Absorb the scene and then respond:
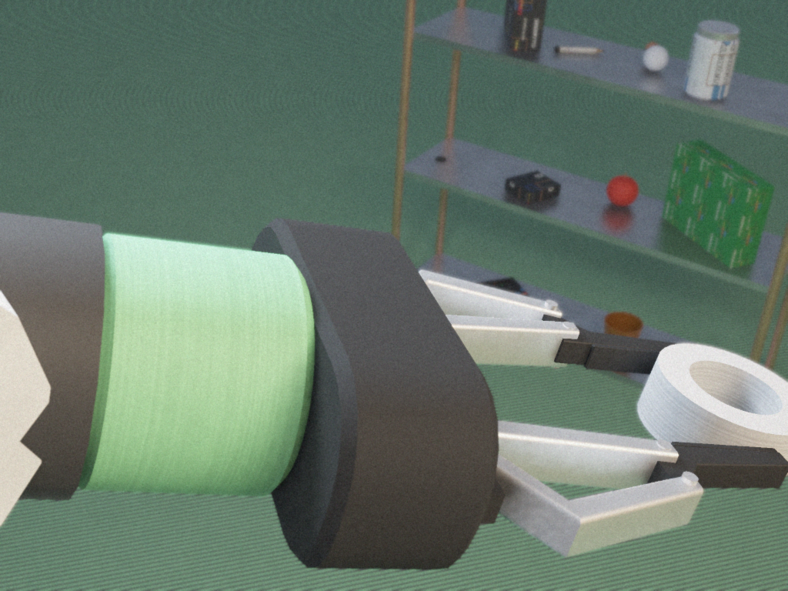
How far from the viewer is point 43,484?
10.57 inches

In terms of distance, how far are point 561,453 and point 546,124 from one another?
311.8 cm

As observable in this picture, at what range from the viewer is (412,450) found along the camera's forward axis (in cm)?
26.4

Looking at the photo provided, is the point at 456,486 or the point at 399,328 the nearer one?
the point at 456,486

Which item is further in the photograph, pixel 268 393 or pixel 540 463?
pixel 540 463

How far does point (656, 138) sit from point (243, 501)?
194.7 cm

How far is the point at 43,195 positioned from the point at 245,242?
0.557 m

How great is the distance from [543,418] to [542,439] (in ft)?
6.014

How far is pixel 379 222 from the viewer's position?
275.2 centimetres

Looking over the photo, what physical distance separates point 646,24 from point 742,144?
1.118m

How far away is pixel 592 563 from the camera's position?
179.3 centimetres

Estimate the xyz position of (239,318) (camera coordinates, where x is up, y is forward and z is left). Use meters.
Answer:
(-0.006, 0.277, 0.039)

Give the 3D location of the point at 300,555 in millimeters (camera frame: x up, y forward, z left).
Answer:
(-65, 279, 24)

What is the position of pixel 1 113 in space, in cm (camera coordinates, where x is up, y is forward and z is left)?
(52.3, 318.3, 112.7)

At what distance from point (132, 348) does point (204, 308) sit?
0.021 m

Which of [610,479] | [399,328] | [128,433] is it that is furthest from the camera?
[610,479]

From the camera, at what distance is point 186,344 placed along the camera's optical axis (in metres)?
0.269

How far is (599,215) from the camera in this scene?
2170mm

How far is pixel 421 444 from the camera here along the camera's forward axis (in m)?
0.264

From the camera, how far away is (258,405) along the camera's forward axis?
276mm

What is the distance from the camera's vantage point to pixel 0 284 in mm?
255

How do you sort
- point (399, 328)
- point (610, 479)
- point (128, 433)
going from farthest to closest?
point (610, 479) → point (399, 328) → point (128, 433)

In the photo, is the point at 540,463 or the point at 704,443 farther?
the point at 704,443
